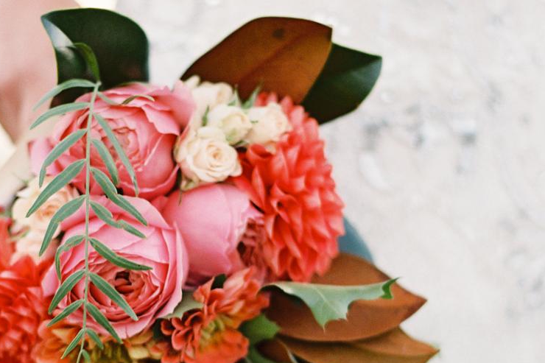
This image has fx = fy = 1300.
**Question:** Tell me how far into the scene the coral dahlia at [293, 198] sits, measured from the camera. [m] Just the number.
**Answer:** 0.785

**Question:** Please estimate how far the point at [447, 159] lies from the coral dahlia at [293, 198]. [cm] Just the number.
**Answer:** 19.5

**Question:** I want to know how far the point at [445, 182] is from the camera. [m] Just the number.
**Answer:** 0.932

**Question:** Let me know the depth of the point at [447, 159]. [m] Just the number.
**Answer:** 0.931

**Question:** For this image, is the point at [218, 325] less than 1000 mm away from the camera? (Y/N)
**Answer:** Y

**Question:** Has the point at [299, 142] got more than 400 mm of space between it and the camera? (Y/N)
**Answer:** Y

